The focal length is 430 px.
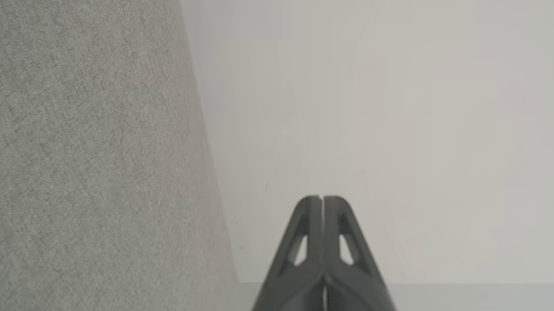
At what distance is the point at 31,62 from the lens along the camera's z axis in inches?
7.67

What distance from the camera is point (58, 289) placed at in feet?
0.69

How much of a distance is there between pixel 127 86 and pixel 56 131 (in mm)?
70

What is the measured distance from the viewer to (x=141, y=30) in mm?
294

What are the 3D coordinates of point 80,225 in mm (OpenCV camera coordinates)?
(-95, 34, 224)

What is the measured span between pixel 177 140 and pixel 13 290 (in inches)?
6.98

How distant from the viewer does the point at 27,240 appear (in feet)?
0.63

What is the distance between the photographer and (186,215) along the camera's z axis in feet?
1.19

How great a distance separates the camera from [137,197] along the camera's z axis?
0.915 feet

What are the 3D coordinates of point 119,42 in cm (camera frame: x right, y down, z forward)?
(-9.2, -6.7, 26.5)

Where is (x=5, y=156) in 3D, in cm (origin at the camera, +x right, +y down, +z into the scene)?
(-10.7, 0.0, 18.2)

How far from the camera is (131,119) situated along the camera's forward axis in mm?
273

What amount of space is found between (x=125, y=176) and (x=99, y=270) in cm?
5.5

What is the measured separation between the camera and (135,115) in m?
0.28

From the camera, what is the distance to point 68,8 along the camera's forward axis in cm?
21.8
